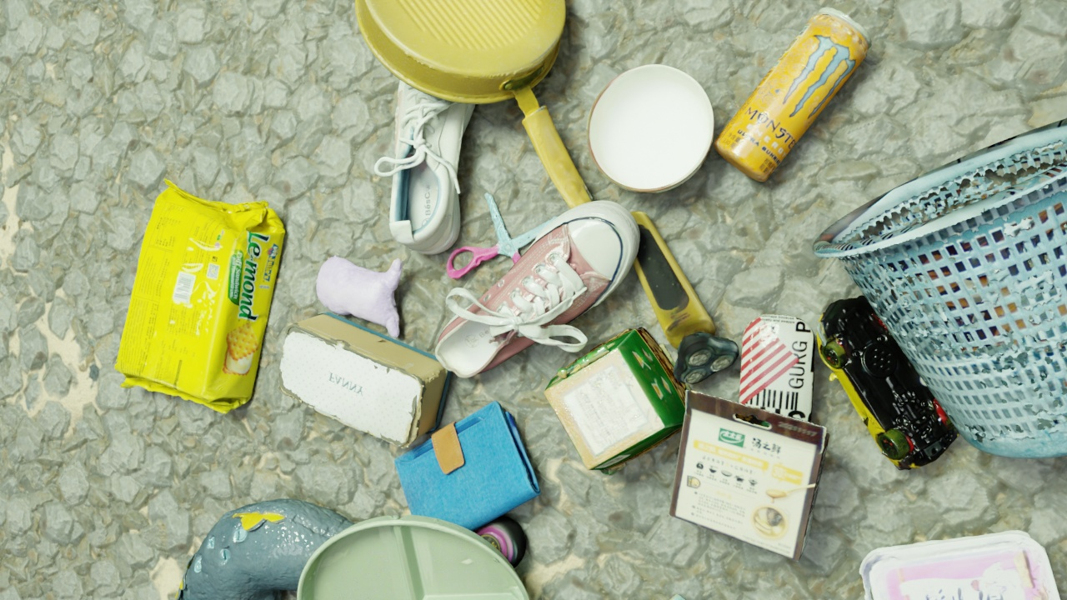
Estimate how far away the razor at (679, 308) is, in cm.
69.9
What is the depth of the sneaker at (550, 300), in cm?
70.3
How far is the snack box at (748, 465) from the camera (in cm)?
63.9
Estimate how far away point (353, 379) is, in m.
0.754
